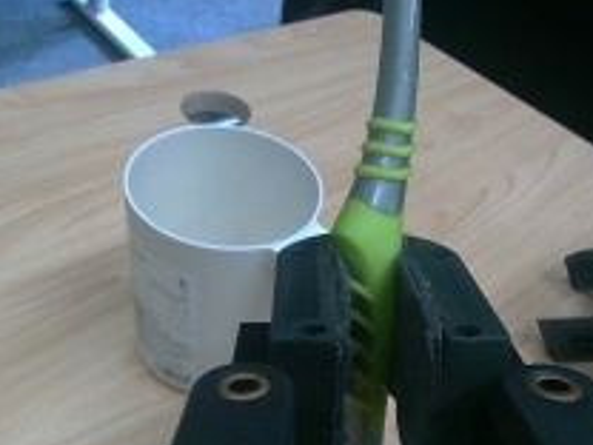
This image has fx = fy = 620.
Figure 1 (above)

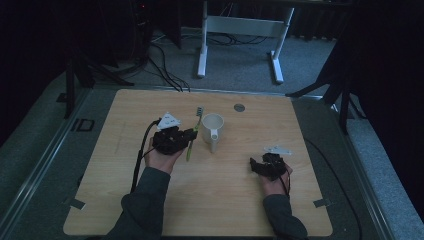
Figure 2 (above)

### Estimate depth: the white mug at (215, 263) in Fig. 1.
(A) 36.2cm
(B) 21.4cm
B

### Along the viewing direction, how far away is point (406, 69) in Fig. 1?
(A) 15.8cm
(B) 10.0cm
B

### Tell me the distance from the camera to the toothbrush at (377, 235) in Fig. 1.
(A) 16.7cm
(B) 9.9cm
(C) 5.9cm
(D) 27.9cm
B

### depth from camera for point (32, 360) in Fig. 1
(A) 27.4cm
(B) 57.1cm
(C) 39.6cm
A

